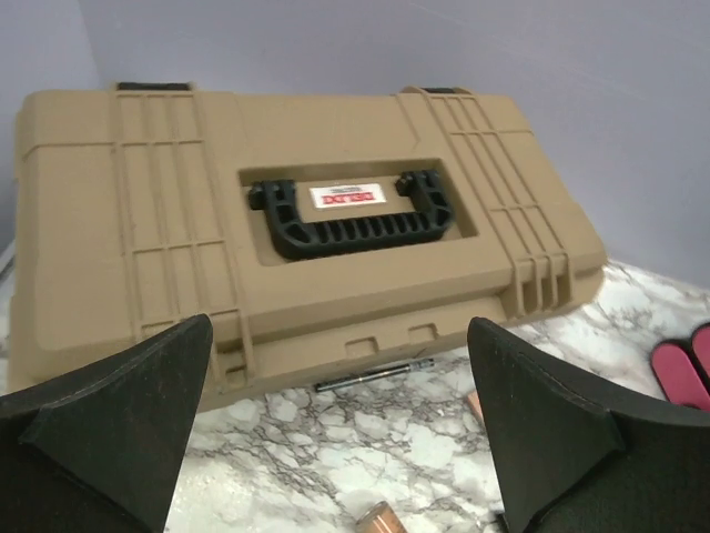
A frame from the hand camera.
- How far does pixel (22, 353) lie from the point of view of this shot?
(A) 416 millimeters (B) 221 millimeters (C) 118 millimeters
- B
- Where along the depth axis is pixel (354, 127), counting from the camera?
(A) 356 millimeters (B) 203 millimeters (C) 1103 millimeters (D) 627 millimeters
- A
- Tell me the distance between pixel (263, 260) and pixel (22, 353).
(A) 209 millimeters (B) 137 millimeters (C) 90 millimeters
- B
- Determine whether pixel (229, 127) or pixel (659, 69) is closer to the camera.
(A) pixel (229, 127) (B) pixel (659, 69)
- A
